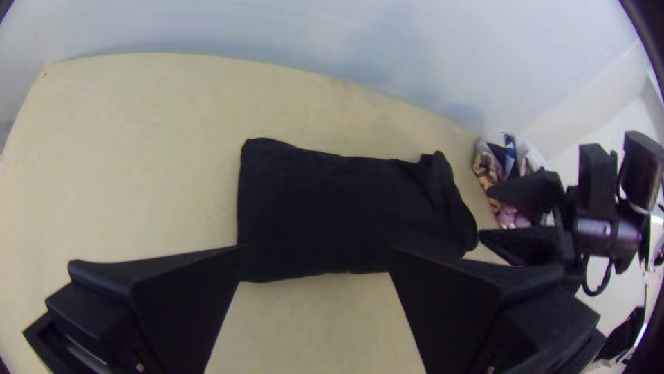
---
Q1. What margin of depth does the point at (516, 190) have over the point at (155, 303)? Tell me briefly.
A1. About 14.8 centimeters further away.

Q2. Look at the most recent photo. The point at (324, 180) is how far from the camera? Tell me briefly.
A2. 25.2 centimeters, roughly.

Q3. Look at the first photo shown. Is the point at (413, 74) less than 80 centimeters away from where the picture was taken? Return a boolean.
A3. True

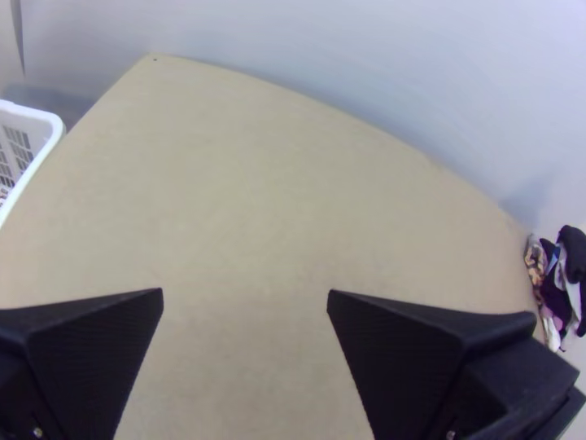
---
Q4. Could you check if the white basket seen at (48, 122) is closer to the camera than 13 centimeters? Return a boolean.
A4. False

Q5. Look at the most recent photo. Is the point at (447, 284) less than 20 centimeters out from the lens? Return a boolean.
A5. False

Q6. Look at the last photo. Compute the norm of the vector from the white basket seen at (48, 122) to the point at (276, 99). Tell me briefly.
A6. Straight line: 35.9 centimeters.

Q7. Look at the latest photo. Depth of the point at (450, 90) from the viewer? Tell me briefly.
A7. The point at (450, 90) sits about 43.9 centimeters away.

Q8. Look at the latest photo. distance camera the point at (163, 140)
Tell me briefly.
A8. Estimated at 31.1 centimeters.

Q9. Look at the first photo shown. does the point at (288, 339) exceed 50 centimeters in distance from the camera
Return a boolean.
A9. False

